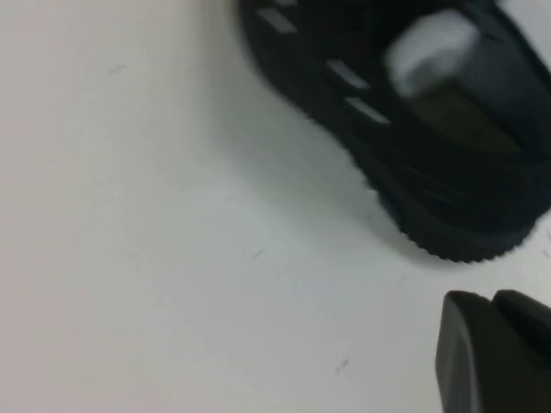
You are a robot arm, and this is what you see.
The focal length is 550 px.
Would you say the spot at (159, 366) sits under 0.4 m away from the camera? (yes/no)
Yes
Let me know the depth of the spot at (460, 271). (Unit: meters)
Around 0.327 m
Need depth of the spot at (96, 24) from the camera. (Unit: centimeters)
Around 33.4 cm
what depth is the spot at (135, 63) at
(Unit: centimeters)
Around 33.1 cm
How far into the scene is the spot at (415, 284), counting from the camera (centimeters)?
Around 32.3 cm
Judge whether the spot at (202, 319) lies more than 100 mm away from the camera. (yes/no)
Yes
